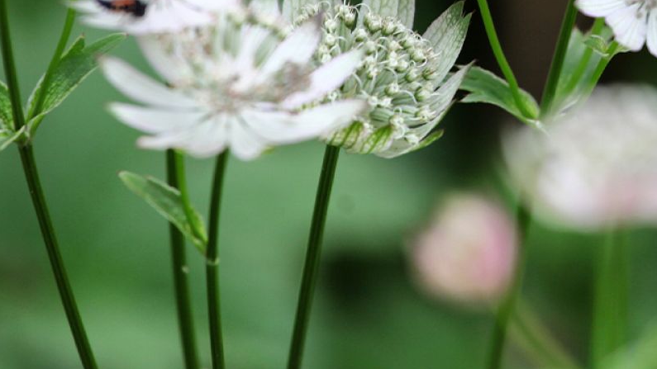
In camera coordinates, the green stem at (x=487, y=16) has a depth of 19 cm.
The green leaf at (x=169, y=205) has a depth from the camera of 18 cm.
